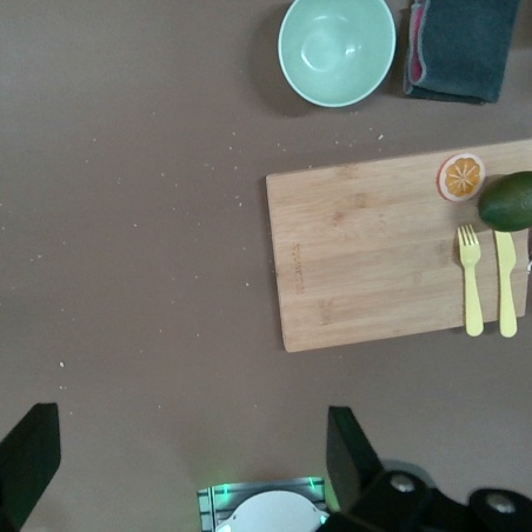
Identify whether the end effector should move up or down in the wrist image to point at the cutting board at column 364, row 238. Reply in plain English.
For the fingers to point right at the cutting board at column 364, row 238, the wrist-cam view says move up.
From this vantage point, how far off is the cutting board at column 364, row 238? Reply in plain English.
The camera sees the cutting board at column 364, row 238 at a depth of 564 mm.
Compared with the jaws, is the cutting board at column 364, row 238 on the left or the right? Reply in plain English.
In the photo, the cutting board at column 364, row 238 is found to the right of the gripper.
